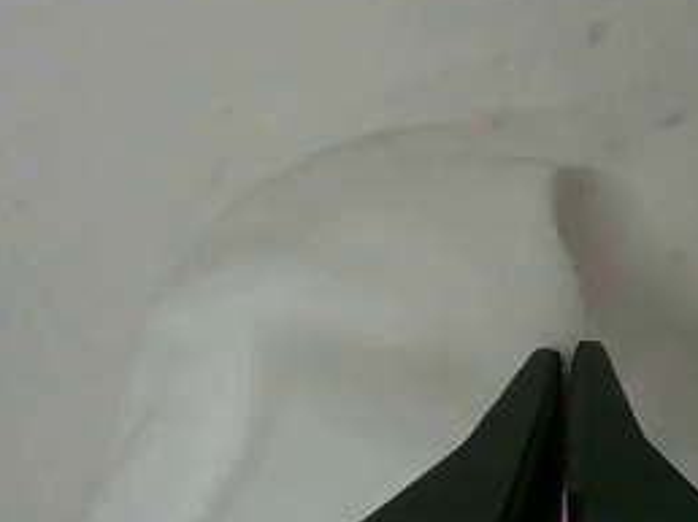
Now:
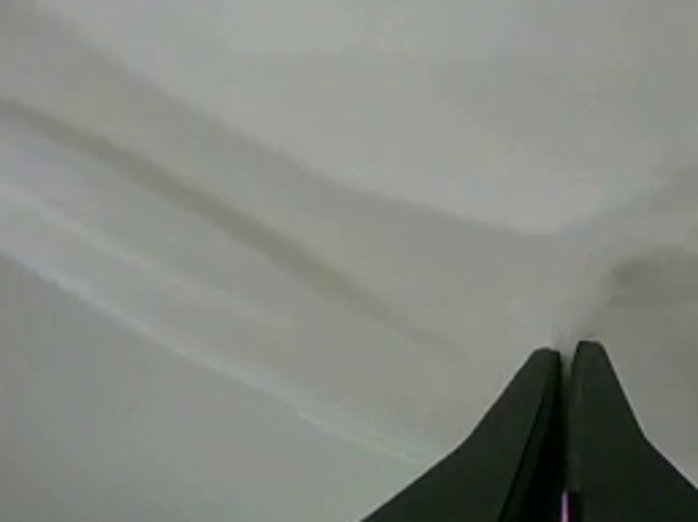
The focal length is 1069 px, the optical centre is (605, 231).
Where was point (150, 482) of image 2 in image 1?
out of view
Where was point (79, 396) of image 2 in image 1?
out of view
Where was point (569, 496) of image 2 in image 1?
on the gripper
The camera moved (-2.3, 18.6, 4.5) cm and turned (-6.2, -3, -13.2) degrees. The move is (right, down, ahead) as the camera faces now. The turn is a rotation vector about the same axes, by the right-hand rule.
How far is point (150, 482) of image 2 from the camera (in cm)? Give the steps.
In image 1: out of view, so can't triangulate
Depth ~ 32.4 cm
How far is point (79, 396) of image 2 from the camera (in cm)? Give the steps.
In image 1: out of view, so can't triangulate
Depth ~ 35.4 cm
